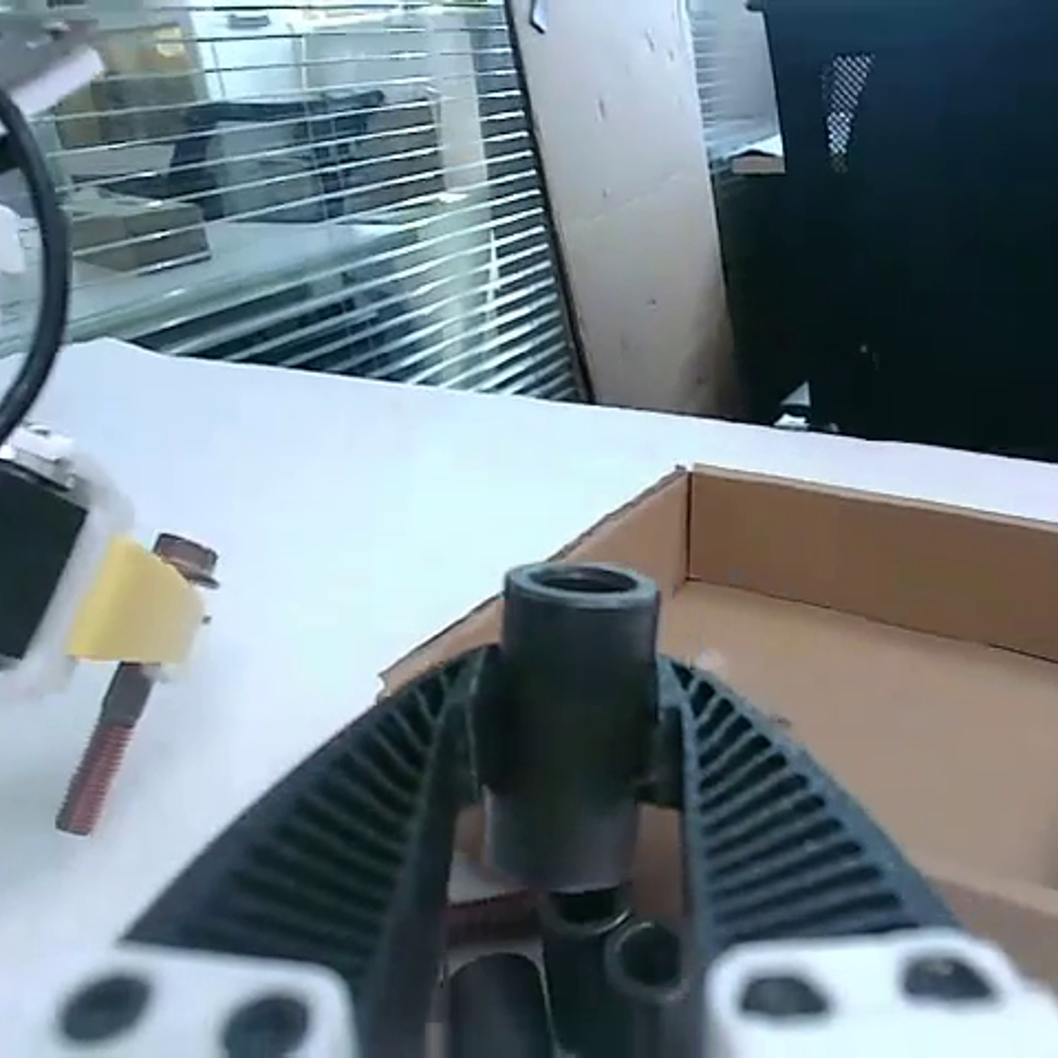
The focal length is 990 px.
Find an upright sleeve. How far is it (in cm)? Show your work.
Pixel: (574, 741)
Opposite edges: (501, 723), (653, 735)
Size in pixels = sqrt((653 - 501)^2 + (735 - 723)^2) = 152 px
Real size ≈ 1.9 cm
Depth = focal length * real size / size in pixels = 990 * 1.9 / 152 = 12.4 cm
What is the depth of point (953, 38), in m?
0.563
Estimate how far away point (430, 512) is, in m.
0.415
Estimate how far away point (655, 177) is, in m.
1.220
